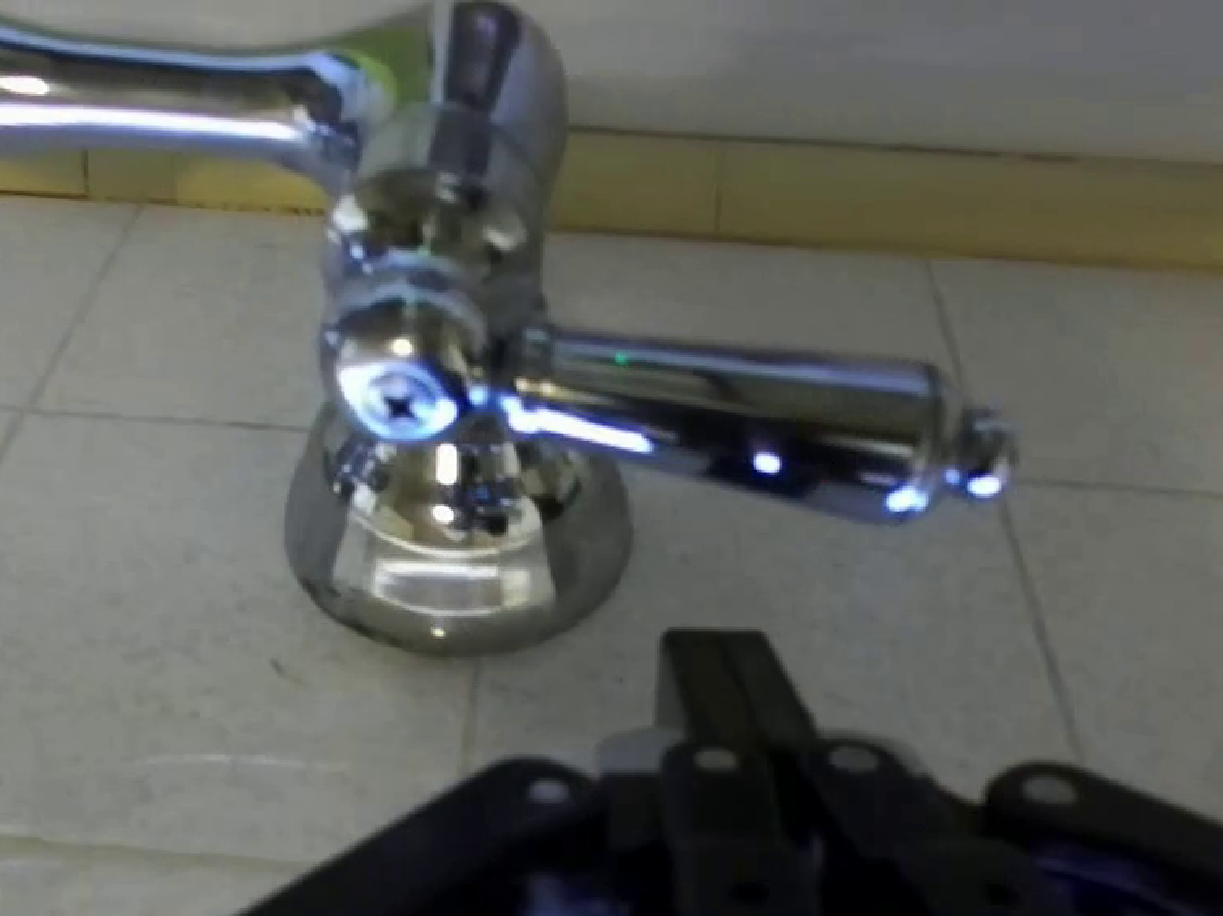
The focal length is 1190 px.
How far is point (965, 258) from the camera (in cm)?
33.1
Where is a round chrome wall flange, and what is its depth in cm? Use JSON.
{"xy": [453, 537], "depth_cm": 22.5}
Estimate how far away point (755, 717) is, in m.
0.138
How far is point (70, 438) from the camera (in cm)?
26.8
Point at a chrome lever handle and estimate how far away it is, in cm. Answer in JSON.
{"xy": [849, 435], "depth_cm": 13.6}
